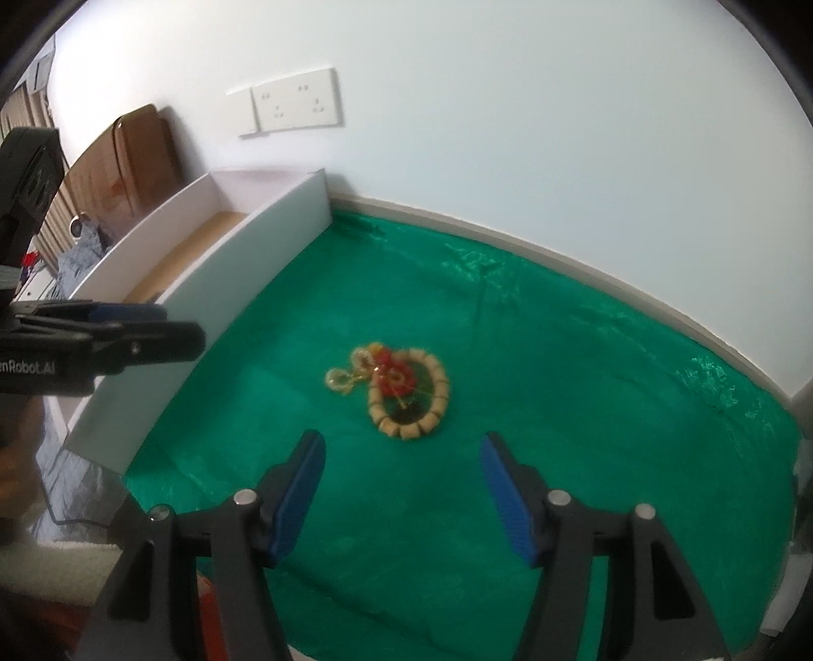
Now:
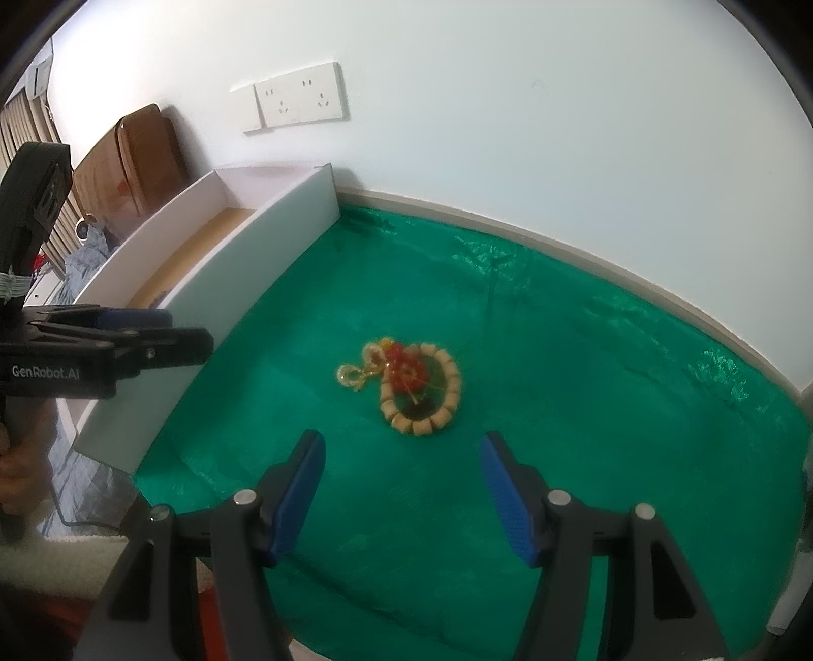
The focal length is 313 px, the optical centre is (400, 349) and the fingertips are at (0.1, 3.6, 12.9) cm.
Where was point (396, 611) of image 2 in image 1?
[384, 613]
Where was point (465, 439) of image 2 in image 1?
[451, 443]
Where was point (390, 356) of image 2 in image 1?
[379, 360]
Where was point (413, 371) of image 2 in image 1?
[402, 376]
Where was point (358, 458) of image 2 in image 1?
[346, 461]
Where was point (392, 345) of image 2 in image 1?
[380, 350]
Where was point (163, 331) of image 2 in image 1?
[151, 324]
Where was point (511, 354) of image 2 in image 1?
[499, 360]
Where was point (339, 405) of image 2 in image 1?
[327, 409]
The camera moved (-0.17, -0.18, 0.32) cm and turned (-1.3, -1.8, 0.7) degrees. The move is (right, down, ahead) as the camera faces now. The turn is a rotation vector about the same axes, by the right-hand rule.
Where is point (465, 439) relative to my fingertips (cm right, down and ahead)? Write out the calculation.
In image 1: (451, 443)
Lens distortion: small
With the camera's turn undone = (451, 443) rotated by (1.3, 1.8, -0.7) degrees = (462, 435)
Parallax in y = 435 - 439 = -4 px, too small to triangulate
Depth ~ 26.3 cm
Right of the camera ~ 5.6 cm
Down from the camera ~ 7.8 cm
From the fingertips = (right, down, depth) - fingertips = (5.6, 7.8, 26.3) - (0.1, 3.6, 12.9) = (5.5, 4.2, 13.4) cm
Would the fingertips close on that exact spot? no
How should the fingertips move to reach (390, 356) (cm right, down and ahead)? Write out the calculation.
In image 1: (379, 360)
Lens distortion: small
With the camera's turn undone = (379, 360) rotated by (1.3, 1.8, -0.7) degrees = (389, 353)
Parallax in y = 353 - 356 = -3 px, too small to triangulate
Depth ~ 29.6 cm
Right of the camera = (x - centre x) * depth / focal length = (390 - 400) * 29.6 / 313 = -0.9 cm
Down from the camera = (y - centre y) * depth / focal length = (356 - 349) * 29.6 / 313 = 0.7 cm
From the fingertips = (right, down, depth) - fingertips = (-0.9, 0.7, 29.6) - (0.1, 3.6, 12.9) = (-1.0, -2.9, 16.7) cm
Would the fingertips close on that exact spot? no
